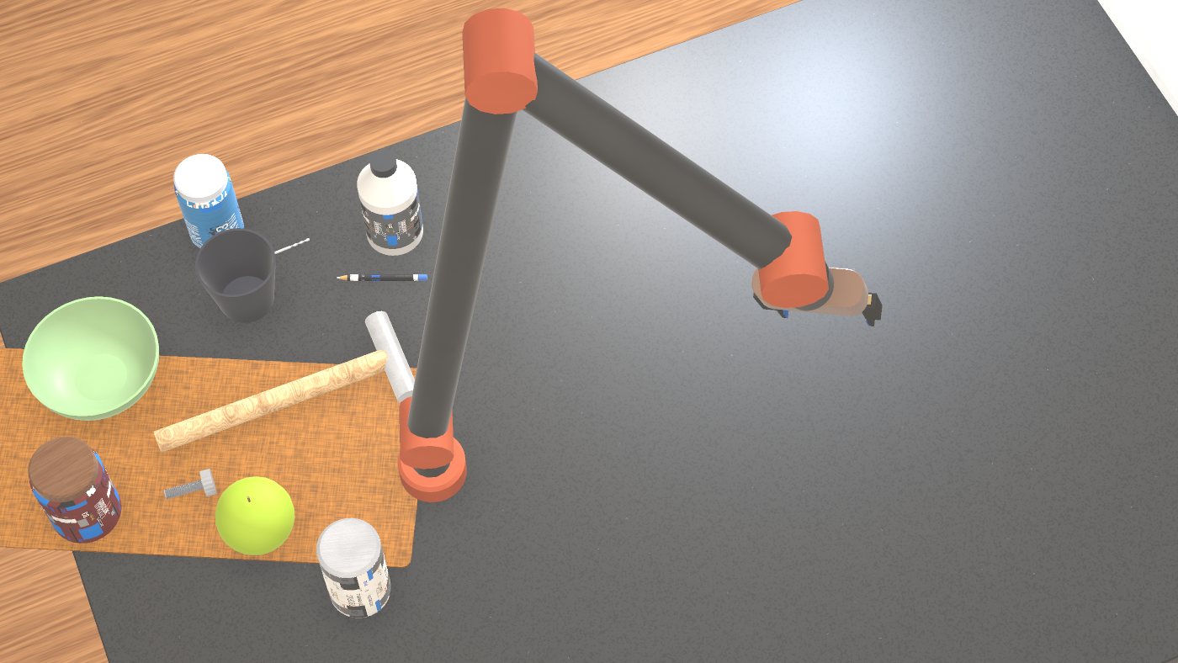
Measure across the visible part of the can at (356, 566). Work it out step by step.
True size ≈ 6.3 cm
Edges: (324, 577), (383, 558)
Size in the image = sqrt((383 - 324)^2 + (577 - 558)^2) = 62 px
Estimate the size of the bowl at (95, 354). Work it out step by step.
True size ≈ 14.9 cm
Edges: (44, 405), (140, 310)
Size in the image = sqrt((140 - 44)^2 + (405 - 310)^2) = 135 px
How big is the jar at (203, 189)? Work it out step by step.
True size ≈ 9.4 cm
Edges: (193, 156), (218, 233)
Size in the image = sqrt((218 - 193)^2 + (233 - 156)^2) = 81 px
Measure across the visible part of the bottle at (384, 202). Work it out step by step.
True size ≈ 6.6 cm
Edges: (361, 207), (418, 197)
Size in the image = sqrt((418 - 361)^2 + (207 - 197)^2) = 58 px
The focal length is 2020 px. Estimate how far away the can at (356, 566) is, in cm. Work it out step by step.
Depth = focal length * true size / size in the image = 2020 * 6.3 / 62 = 205.3 cm
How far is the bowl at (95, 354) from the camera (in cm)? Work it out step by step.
Depth = focal length * true size / size in the image = 2020 * 14.9 / 135 = 222.9 cm
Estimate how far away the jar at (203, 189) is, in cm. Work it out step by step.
Depth = focal length * true size / size in the image = 2020 * 9.4 / 81 = 234.4 cm
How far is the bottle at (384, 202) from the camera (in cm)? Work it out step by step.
Depth = focal length * true size / size in the image = 2020 * 6.6 / 58 = 229.9 cm
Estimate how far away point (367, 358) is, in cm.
228.1
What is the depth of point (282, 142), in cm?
320.9
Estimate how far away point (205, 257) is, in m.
2.297
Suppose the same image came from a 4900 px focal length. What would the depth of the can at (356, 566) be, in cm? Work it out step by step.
Depth = focal length * true size / size in the image = 4900 * 6.3 / 62 = 497.9 cm
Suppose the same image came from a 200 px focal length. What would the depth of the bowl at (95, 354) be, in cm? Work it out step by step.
Depth = focal length * true size / size in the image = 200 * 14.9 / 135 = 22.1 cm
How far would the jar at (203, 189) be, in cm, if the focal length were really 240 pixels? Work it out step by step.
Depth = focal length * true size / size in the image = 240 * 9.4 / 81 = 27.9 cm
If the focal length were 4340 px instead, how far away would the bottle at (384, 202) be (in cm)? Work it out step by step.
Depth = focal length * true size / size in the image = 4340 * 6.6 / 58 = 493.9 cm
